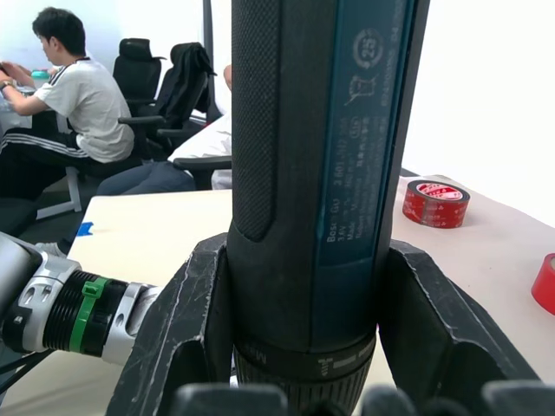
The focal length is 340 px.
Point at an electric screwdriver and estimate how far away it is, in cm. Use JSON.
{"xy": [318, 65], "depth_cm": 5.3}
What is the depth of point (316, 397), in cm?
7.6
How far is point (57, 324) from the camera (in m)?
0.226
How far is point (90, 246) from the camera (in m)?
0.458
